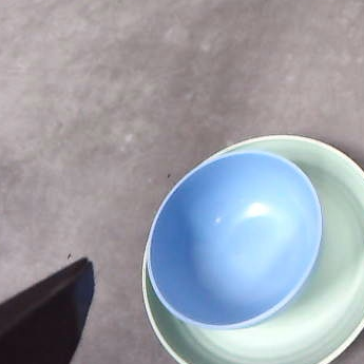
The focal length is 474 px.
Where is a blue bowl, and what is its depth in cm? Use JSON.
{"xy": [235, 238], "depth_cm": 39.9}
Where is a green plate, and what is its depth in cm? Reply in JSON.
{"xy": [349, 297], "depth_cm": 34.3}
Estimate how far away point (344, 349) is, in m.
0.307
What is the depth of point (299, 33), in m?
0.500
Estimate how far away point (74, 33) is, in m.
0.654
